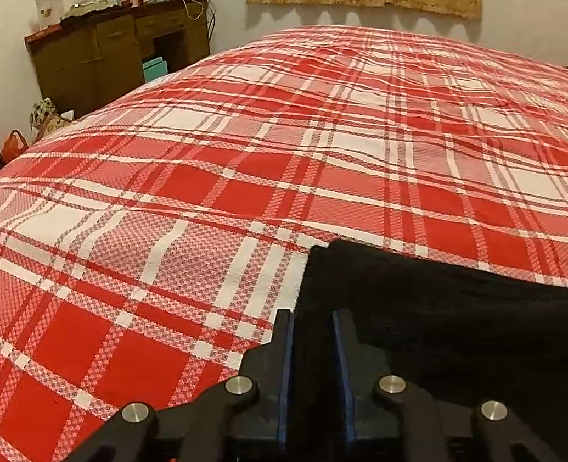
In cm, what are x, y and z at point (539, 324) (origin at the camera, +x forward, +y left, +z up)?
(11.0, -10.8, -4.0)

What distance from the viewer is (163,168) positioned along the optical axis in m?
0.209

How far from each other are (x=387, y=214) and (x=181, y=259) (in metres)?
0.113

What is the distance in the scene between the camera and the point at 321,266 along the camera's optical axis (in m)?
0.144

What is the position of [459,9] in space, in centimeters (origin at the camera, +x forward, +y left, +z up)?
(147.0, -99.8, 129.8)

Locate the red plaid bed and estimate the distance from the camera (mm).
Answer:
(303, 160), 227 mm

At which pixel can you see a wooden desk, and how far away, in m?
[117, 56], 1.340 m

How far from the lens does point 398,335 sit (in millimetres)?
116

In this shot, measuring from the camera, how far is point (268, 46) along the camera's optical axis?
0.573 m

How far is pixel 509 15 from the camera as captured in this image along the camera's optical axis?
1.393 meters

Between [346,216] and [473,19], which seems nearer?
[346,216]

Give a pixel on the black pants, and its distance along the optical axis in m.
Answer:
(523, 362), 0.101 m

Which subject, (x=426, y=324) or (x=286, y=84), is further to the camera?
(x=286, y=84)

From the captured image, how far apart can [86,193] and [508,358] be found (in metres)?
0.236

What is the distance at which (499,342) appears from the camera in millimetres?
108

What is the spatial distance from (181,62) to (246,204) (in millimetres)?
2100

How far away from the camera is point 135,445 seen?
5.4 cm

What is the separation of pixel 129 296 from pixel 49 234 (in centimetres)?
7.1

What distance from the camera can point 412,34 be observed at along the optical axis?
0.995 m

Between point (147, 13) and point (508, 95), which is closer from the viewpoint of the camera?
point (508, 95)
